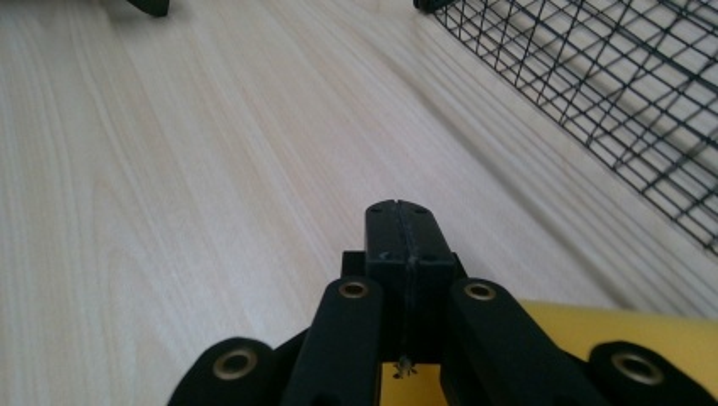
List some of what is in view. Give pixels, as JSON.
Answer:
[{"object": "yellow block", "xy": [610, 334]}]

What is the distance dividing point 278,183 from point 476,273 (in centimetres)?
8.9

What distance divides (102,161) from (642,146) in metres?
0.243

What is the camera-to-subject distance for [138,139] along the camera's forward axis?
18.4cm

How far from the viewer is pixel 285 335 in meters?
0.131

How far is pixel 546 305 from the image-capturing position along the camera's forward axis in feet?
0.384

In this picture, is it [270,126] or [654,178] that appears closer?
[654,178]

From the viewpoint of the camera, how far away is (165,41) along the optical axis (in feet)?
0.714

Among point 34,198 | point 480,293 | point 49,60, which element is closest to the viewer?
point 480,293

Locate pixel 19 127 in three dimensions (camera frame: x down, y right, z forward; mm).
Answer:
(-41, -184, 198)

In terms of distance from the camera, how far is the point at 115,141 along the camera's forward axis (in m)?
0.185

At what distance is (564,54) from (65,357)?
0.809 feet

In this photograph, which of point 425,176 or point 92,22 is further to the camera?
point 92,22

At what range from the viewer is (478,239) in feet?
0.455

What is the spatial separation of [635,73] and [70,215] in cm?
26.1

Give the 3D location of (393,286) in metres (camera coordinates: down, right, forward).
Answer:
(0.017, 0.007, 0.076)

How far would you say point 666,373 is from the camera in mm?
52

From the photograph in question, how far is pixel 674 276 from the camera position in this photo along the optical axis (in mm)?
124
